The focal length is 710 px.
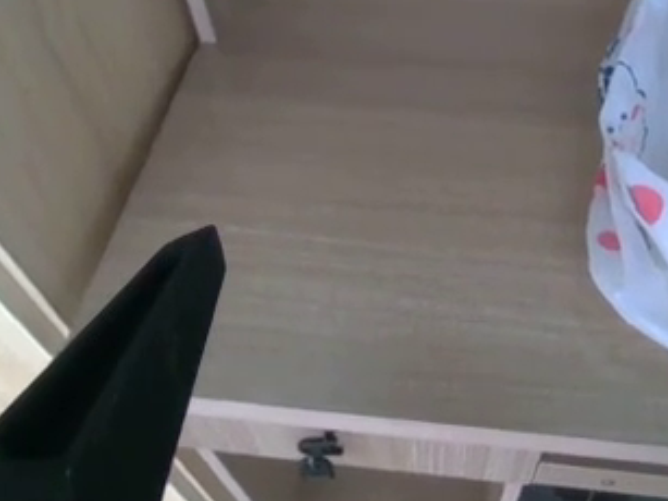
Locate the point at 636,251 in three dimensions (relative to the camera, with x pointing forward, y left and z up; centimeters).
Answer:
(43.0, -18.7, -0.1)

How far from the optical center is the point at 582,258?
482 mm

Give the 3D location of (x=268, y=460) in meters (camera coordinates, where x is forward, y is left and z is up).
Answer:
(0.832, 0.072, -0.239)

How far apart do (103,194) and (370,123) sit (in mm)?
203

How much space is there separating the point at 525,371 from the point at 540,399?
0.02 meters

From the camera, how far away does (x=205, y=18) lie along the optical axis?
62.3 centimetres

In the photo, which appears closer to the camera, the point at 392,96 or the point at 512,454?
the point at 512,454

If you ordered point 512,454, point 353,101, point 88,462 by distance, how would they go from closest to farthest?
1. point 88,462
2. point 512,454
3. point 353,101

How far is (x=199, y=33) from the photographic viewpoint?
0.64 meters

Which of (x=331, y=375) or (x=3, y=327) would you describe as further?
(x=3, y=327)

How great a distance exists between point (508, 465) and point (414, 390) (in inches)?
5.05

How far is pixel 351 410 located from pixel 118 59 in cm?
30.4

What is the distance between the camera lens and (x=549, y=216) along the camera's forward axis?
1.657 ft

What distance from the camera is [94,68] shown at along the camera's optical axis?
0.52 m

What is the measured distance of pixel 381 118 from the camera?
0.58 m

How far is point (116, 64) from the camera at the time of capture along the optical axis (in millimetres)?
544

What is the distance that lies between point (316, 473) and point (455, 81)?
0.33m

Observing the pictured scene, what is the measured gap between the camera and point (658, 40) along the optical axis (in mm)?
465

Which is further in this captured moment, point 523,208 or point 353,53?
point 353,53

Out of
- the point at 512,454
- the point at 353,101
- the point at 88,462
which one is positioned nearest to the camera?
the point at 88,462

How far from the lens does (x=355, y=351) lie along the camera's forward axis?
0.46 meters

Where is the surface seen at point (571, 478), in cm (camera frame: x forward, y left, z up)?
(51.8, -17.7, -17.0)

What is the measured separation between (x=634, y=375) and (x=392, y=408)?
151mm
